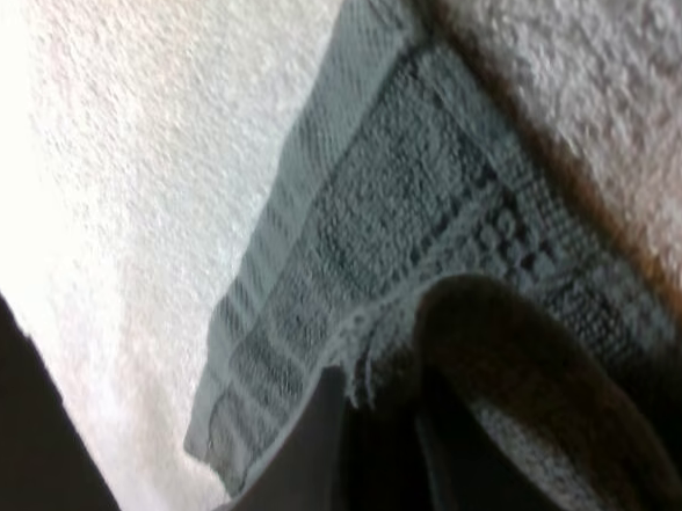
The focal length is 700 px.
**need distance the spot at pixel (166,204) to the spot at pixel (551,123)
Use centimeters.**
approx. 19.1 cm

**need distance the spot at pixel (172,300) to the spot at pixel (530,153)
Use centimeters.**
approx. 22.4 cm

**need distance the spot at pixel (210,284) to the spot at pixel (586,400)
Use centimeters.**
approx. 17.3 cm

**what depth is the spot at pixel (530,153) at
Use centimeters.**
approx. 13.1 cm

